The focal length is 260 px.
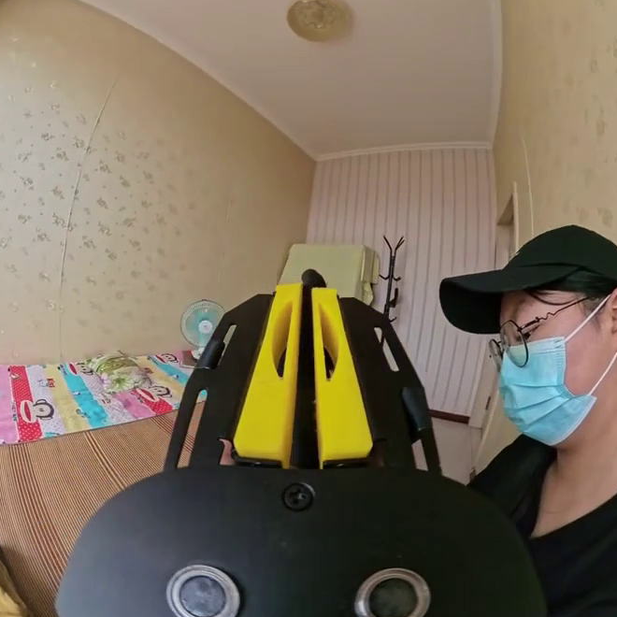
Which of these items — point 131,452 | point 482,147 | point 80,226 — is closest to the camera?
point 131,452

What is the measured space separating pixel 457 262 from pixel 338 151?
2206mm

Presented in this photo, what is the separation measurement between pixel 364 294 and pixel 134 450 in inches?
100.39

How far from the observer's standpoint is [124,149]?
5.188ft

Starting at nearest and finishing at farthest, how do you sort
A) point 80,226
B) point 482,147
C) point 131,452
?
point 131,452 < point 80,226 < point 482,147

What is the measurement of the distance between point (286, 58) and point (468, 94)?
1808 millimetres

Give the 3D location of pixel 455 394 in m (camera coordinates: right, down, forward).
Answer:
(1.694, 1.018, 2.700)

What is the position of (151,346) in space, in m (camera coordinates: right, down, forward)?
(-1.361, 0.343, 2.063)

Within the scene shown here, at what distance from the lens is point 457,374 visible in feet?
8.840

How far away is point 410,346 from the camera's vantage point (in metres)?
2.897

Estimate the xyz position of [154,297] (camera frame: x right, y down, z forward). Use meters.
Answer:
(-1.323, -0.079, 2.052)

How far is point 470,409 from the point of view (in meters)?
2.613

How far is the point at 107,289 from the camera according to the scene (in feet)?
5.603

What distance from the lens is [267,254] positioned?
3.075 meters

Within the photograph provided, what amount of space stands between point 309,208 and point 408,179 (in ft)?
4.643

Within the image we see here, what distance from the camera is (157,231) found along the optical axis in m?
1.983

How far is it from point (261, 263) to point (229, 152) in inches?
50.43

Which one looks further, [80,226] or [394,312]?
[394,312]

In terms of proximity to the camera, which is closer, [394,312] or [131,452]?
[131,452]

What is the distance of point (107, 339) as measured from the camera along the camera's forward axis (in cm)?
173.9

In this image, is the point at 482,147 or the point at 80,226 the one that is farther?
the point at 482,147

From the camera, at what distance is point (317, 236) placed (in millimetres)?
3505

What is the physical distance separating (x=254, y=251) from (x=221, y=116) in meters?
1.536
